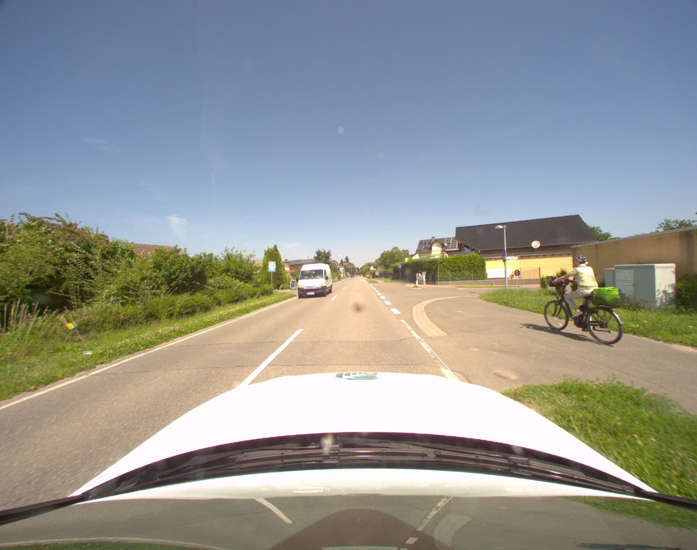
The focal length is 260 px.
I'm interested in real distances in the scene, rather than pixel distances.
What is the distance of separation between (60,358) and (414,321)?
8.27 m

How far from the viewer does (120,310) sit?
7.82 meters

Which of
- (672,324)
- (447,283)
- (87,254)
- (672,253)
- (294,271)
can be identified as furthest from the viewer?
(294,271)

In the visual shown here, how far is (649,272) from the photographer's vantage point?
8396mm

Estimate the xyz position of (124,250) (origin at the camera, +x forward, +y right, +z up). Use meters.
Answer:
(10.81, -9.47, 0.95)

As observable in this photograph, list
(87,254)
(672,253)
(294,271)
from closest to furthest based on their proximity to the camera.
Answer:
(672,253)
(87,254)
(294,271)

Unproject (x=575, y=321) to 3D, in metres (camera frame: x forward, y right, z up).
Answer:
(5.82, 4.96, -1.06)

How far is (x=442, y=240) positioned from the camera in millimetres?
74311

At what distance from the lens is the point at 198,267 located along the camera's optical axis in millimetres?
11920

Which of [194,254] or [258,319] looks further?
[194,254]

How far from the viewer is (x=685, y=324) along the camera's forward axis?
5778 mm

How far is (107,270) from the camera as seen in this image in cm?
954

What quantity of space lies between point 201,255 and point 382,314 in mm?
8702

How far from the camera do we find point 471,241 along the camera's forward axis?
36775 millimetres

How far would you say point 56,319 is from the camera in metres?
6.67

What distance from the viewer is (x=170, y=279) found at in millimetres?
11145

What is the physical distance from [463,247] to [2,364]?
42.8m

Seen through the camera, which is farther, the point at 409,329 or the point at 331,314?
the point at 331,314

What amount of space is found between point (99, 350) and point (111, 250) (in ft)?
22.8

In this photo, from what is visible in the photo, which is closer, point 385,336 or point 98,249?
point 385,336

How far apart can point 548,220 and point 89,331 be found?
147 ft

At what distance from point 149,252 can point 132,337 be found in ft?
24.6

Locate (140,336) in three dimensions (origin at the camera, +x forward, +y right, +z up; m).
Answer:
(6.90, -5.64, -1.64)
